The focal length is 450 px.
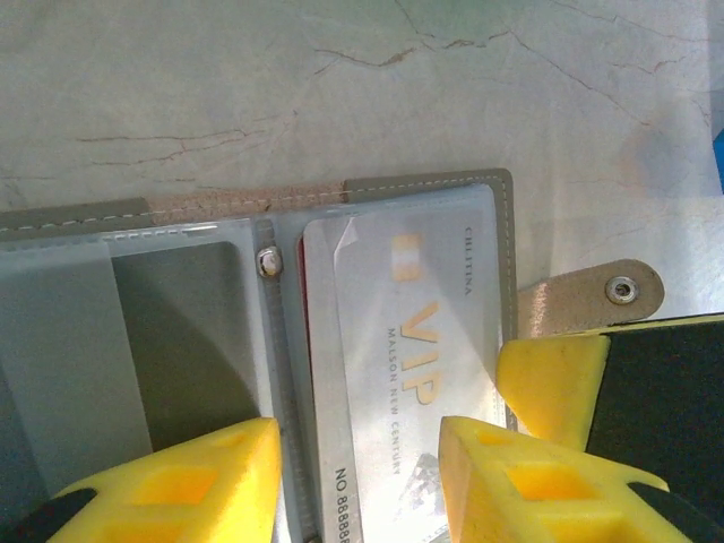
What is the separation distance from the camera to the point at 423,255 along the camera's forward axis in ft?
0.369

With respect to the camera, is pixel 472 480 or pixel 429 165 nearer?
pixel 472 480

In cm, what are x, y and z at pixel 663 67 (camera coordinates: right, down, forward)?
(12.9, -8.6, 18.5)

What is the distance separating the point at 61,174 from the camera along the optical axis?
0.077 metres

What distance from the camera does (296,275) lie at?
0.315 feet

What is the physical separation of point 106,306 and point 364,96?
74 millimetres

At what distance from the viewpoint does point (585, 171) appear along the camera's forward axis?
0.161m

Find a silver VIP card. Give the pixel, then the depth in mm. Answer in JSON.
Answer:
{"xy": [407, 362], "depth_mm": 113}

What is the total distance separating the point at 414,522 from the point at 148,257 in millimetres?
96

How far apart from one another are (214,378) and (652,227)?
0.629 feet

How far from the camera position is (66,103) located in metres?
0.077

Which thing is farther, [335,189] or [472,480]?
[335,189]

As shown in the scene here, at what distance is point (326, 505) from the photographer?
10.2 cm

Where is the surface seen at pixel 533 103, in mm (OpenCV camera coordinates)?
(57, -55, 142)

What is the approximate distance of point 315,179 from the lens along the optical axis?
0.340 feet

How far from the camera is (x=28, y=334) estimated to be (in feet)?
0.241

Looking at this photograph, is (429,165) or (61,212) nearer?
(61,212)

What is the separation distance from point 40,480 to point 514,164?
5.57 inches
